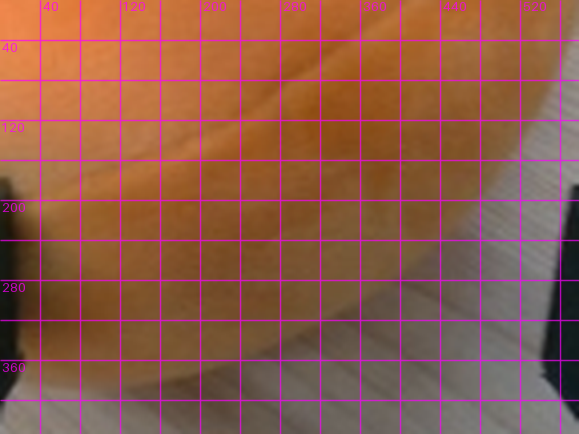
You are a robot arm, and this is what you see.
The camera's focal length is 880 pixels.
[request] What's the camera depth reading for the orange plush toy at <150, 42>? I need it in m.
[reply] about 0.103 m
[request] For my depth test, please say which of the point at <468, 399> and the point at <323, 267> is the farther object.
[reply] the point at <468, 399>
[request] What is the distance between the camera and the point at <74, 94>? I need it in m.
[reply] about 0.093 m
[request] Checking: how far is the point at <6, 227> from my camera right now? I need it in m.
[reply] about 0.087 m
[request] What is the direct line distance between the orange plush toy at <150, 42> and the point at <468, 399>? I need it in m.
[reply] about 0.098 m
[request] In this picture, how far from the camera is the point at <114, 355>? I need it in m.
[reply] about 0.104 m
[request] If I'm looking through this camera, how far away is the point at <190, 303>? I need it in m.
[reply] about 0.098 m
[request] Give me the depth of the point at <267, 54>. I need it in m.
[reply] about 0.096 m
